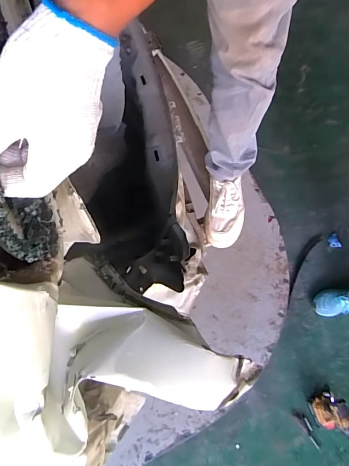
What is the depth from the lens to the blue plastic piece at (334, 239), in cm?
169.3
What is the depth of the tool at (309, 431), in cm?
140.0
